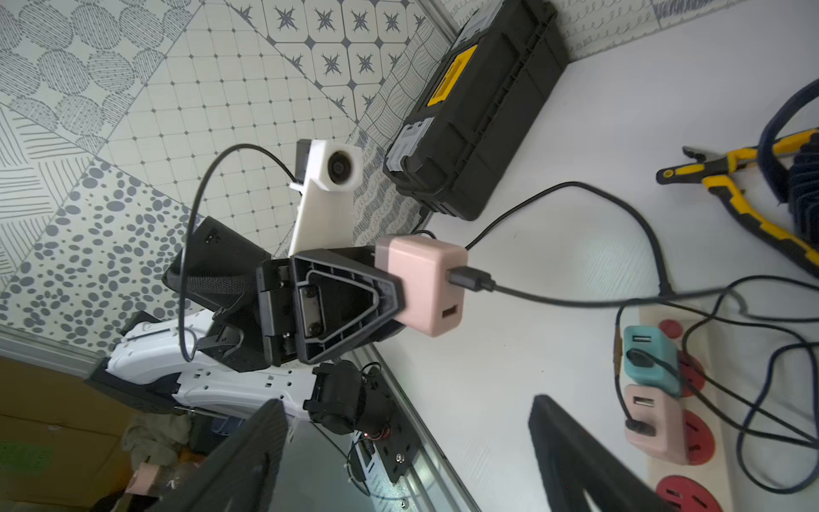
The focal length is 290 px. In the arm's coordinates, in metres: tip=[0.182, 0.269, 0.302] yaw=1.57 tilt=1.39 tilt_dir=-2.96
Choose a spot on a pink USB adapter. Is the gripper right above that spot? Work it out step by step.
Pink USB adapter: pixel (423, 283)
Spot straight below the gripper: below the picture
Gap right in the picture ≈ 0.009 m
Gap up in the picture ≈ 0.050 m
Picture right, in the arm's axes = (cos(yaw), sin(yaw)) = (cos(1.57), sin(1.57)) = (0.001, 1.000)
Picture up, in the arm's axes = (-sin(yaw), cos(yaw)) = (-1.000, 0.001)
Move = gap right * picture right + gap up * picture up = 0.009 * (0.001, 1.000) + 0.050 * (-1.000, 0.001) = (-0.050, 0.009) m
Target = tip + move = (0.182, 0.269) + (-0.050, 0.009) = (0.132, 0.278) m
Length of the move = sqrt((-0.050)^2 + 0.009^2) = 0.051 m
Lined up (within 0.02 m)? 0.051 >= 0.02, so no
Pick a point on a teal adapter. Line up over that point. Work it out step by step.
Teal adapter: pixel (666, 378)
Spot straight below the gripper: below the picture
Gap right in the picture ≈ 0.061 m
Gap up in the picture ≈ 0.069 m
Picture right, in the arm's axes = (cos(yaw), sin(yaw)) = (cos(1.57), sin(1.57)) = (0.001, 1.000)
Picture up, in the arm's axes = (-sin(yaw), cos(yaw)) = (-1.000, 0.001)
Move = gap right * picture right + gap up * picture up = 0.061 * (0.001, 1.000) + 0.069 * (-1.000, 0.001) = (-0.069, 0.061) m
Target = tip + move = (0.182, 0.269) + (-0.069, 0.061) = (0.113, 0.330) m
Length of the move = sqrt((-0.069)^2 + 0.061^2) = 0.092 m
Lined up before moving (within 0.02 m)? 0.092 >= 0.02, so no
